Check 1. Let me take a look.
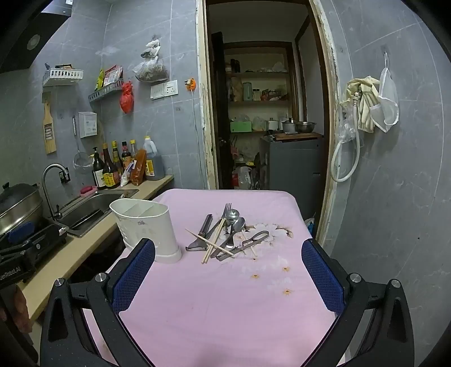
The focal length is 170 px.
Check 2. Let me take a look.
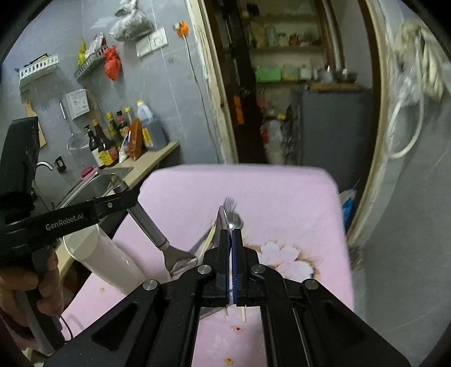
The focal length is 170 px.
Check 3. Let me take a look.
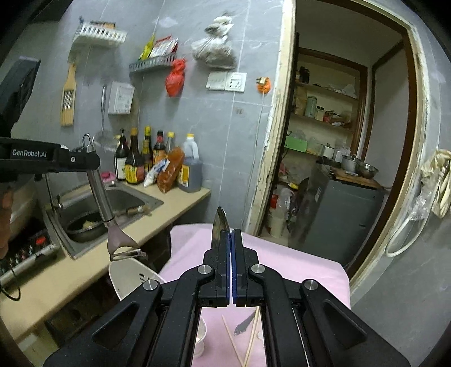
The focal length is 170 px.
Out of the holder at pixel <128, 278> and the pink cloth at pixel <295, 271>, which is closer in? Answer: The holder.
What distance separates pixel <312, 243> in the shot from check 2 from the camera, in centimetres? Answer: 25.4cm.
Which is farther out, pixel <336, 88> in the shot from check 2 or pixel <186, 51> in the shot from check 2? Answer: Pixel <336, 88> in the shot from check 2.
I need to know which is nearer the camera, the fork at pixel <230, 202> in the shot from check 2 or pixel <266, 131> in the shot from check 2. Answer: The fork at pixel <230, 202> in the shot from check 2.
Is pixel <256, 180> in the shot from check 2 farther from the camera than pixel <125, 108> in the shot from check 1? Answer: No.
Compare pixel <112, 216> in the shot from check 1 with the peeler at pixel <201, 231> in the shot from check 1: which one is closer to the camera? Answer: The peeler at pixel <201, 231> in the shot from check 1.
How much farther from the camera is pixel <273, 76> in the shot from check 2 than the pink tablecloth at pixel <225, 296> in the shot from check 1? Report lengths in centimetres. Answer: 109.6cm.
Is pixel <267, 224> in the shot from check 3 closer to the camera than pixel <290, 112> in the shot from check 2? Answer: No.
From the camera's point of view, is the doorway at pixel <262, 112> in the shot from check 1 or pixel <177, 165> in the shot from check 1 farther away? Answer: The doorway at pixel <262, 112> in the shot from check 1.
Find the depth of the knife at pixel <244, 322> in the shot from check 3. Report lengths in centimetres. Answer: 28.0cm.
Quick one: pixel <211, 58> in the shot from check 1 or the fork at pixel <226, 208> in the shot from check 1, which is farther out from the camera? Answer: Pixel <211, 58> in the shot from check 1.
